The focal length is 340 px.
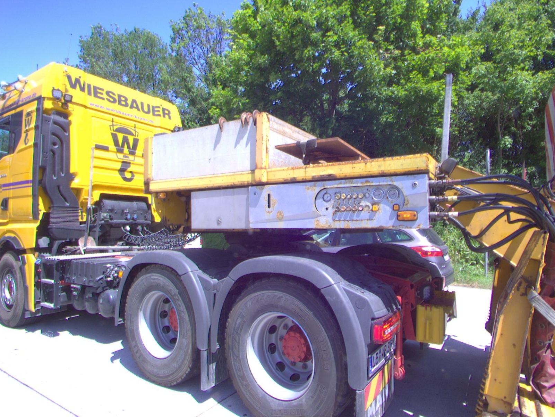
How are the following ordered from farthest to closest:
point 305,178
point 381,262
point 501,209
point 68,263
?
point 68,263 → point 381,262 → point 305,178 → point 501,209

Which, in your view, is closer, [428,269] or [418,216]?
[418,216]

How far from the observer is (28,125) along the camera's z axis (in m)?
4.95

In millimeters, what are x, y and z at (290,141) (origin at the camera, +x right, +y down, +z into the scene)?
(107, -504, 2663)

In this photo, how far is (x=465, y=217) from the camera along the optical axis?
6.49 ft

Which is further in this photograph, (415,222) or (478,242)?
(415,222)

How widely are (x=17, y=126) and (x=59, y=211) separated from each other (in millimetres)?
1464

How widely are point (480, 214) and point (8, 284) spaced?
19.9ft

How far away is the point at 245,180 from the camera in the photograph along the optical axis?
8.17ft

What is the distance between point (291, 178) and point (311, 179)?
0.14 metres

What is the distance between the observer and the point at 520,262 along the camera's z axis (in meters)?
2.02

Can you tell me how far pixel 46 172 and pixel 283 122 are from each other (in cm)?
376

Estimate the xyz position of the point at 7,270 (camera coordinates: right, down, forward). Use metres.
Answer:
(-3.89, 0.87, 5.15)

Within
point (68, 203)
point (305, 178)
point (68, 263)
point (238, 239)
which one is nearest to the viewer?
point (305, 178)

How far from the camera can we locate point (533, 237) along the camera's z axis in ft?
6.55

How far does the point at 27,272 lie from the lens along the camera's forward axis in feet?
15.3

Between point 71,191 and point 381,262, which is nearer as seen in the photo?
point 381,262

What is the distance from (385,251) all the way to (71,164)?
4457mm

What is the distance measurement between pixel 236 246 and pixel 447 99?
83.8 inches

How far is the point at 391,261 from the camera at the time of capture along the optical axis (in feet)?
11.8

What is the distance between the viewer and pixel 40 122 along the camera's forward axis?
475cm

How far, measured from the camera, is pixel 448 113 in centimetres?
222

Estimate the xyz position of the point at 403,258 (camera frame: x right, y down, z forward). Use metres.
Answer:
(1.38, 0.52, 3.64)
